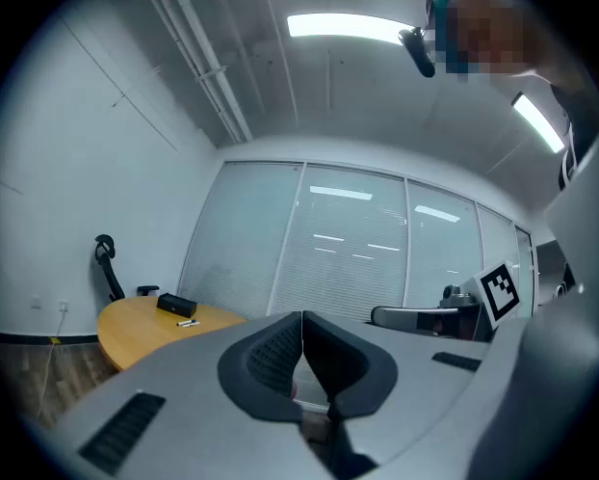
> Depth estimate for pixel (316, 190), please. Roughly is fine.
5 feet
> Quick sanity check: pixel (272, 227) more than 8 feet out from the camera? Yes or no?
no
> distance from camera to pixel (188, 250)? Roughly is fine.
5 feet
